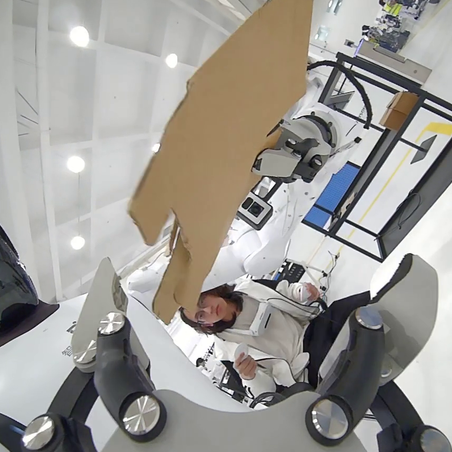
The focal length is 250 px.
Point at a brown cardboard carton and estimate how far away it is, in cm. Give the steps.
Location: (398, 109)
Endpoints: (387, 127), (409, 92)
Span in the image = sqrt((409 - 387)**2 + (127 - 92)**2) = 41 px
Actual span ~ 19.5 cm
Depth = focal length * actual span / span in the image = 250 * 19.5 / 41 = 118.9 cm
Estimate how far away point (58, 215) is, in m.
3.450
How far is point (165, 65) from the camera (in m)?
3.543
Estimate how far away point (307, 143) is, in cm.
23.9
